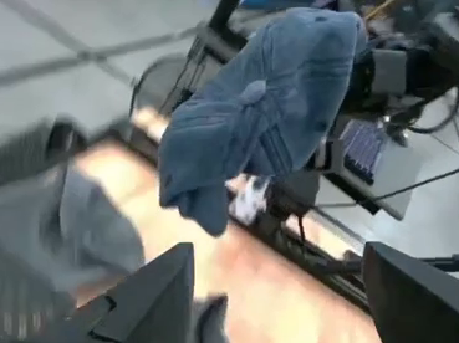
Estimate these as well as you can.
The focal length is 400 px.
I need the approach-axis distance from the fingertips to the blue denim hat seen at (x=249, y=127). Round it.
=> 6 inches.
